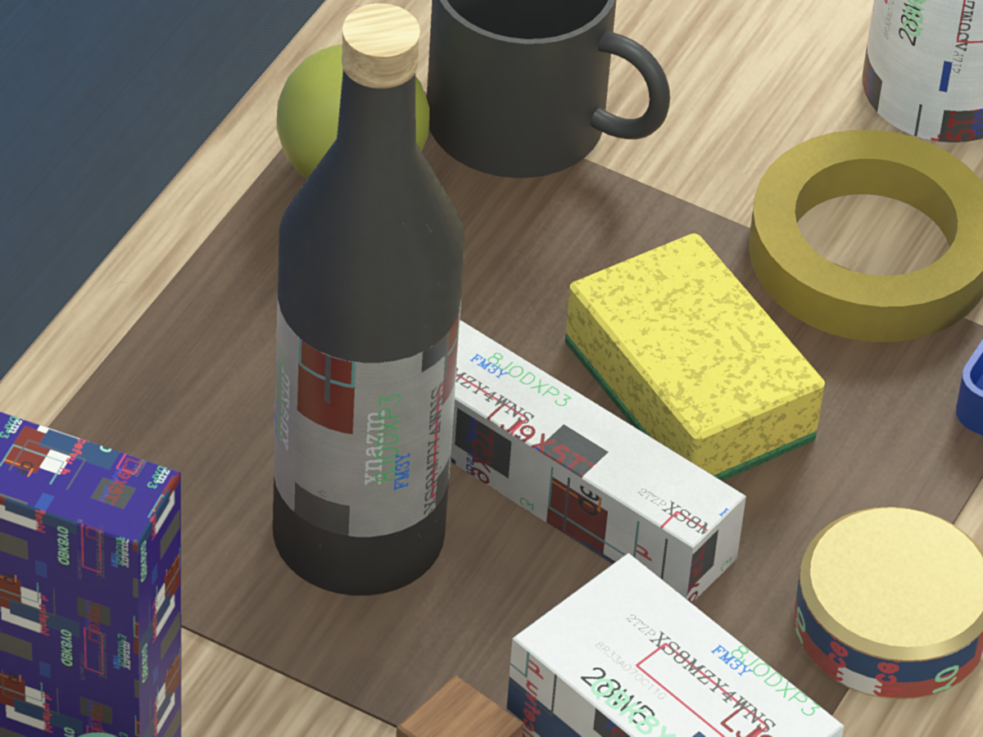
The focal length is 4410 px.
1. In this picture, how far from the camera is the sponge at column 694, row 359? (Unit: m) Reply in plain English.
1.96 m from the camera.
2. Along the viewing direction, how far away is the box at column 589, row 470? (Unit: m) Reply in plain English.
1.91 m from the camera.
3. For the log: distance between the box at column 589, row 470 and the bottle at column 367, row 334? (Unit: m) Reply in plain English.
That's roughly 0.16 m.
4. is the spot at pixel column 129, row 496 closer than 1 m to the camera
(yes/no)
No
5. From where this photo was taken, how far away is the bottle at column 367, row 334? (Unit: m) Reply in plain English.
The depth is 1.79 m.
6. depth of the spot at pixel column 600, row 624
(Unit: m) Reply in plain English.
1.81 m from the camera.
